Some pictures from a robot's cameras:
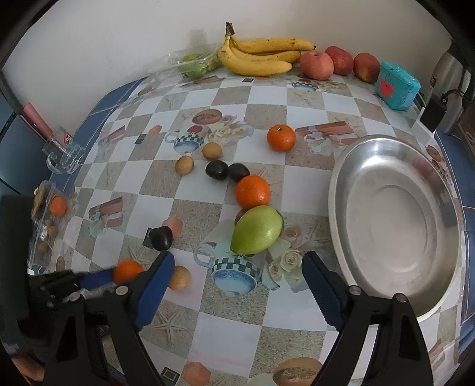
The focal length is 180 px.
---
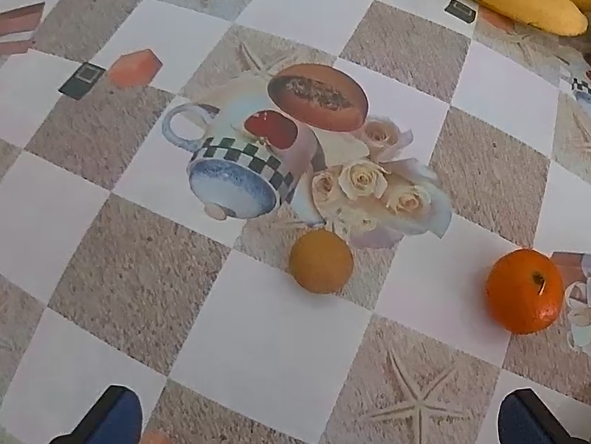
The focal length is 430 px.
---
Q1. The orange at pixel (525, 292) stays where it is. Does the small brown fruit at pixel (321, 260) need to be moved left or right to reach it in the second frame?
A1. right

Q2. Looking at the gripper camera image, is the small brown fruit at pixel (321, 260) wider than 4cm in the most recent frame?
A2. nope

